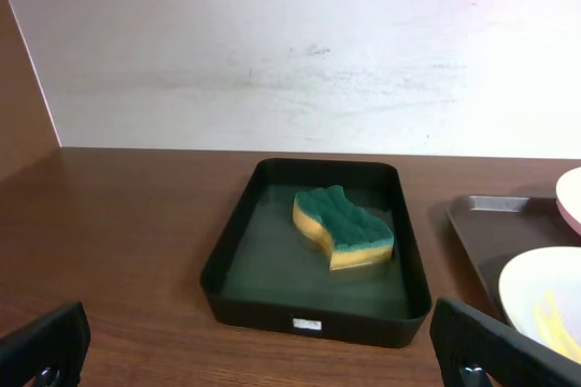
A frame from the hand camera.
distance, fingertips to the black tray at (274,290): 241 mm
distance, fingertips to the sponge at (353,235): 272 mm
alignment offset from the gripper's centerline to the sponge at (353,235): 91 mm right, 120 mm down
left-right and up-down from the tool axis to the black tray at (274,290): 11 mm right, 154 mm down
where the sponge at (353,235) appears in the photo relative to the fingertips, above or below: above
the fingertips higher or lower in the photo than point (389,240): lower
